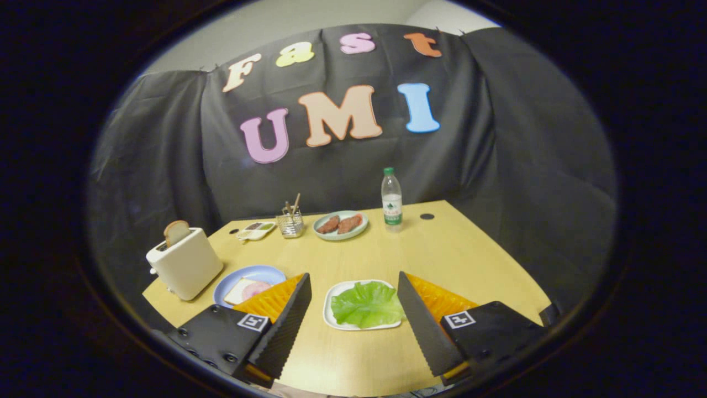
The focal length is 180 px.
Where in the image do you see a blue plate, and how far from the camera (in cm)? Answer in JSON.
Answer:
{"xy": [259, 272], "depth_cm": 40.8}

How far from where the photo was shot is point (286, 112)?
744 millimetres

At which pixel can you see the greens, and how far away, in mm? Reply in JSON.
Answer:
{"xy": [367, 304], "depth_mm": 304}

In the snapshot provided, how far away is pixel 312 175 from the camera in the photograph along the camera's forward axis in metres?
0.867

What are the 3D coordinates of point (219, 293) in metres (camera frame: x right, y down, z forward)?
(-0.346, 0.250, 0.297)

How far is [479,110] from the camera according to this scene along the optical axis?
2.157ft

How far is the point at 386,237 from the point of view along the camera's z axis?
0.567 metres

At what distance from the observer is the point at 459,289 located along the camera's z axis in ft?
0.981

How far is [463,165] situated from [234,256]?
43.78 inches

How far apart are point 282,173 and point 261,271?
61.3cm

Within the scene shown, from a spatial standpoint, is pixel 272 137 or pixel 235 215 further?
pixel 235 215

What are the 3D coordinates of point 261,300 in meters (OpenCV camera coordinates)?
(-0.062, 0.069, 0.089)

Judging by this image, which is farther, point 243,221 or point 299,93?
point 243,221

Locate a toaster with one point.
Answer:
(185, 264)

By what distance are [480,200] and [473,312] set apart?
38.75 inches

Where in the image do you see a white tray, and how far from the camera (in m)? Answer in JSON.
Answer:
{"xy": [327, 310], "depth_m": 0.300}

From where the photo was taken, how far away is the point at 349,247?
0.539 meters

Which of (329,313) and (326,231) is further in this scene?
(326,231)

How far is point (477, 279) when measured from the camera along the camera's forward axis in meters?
0.309

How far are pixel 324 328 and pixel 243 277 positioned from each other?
28.4 cm

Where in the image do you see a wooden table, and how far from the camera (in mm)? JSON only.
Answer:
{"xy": [442, 249], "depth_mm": 457}

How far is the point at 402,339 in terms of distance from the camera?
21.5 cm
